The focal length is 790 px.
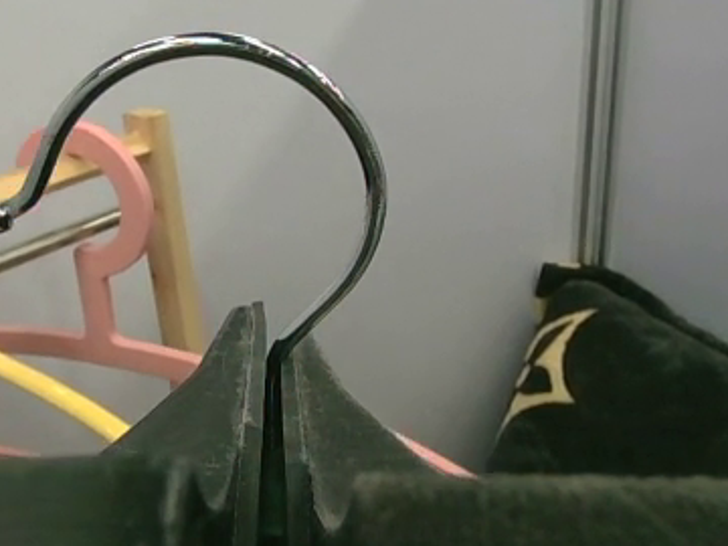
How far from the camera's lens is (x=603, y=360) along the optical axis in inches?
28.96

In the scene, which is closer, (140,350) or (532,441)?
(140,350)

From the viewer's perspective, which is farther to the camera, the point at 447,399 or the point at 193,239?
the point at 447,399

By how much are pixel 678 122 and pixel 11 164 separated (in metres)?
0.605

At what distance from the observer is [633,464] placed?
2.153 feet

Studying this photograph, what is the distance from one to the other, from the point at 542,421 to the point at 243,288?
29.7 centimetres

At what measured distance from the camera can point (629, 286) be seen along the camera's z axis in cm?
85.7

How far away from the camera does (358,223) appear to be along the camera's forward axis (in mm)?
711

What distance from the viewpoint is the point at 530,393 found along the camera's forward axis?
0.767 metres

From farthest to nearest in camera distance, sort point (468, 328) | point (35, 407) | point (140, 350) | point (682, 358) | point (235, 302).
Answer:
point (468, 328)
point (682, 358)
point (235, 302)
point (35, 407)
point (140, 350)

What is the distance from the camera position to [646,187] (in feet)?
2.723

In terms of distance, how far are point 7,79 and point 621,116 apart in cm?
59.7

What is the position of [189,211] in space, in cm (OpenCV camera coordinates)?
(-13.7, -4.8, 60.7)

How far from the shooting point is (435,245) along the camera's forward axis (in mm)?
775

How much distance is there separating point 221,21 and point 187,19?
1.09 inches

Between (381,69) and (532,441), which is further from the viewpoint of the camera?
(532,441)

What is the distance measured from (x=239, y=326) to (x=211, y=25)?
1.591ft

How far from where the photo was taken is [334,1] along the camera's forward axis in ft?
2.047

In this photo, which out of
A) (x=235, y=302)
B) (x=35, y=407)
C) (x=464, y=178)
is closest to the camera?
(x=35, y=407)

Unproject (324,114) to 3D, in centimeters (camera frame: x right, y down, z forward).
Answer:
(-3.4, -13.2, 65.2)

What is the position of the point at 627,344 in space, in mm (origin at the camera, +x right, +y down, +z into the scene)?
(235, 64, 741)

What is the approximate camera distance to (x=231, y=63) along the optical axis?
590 mm

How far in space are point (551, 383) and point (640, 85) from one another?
30.5 cm
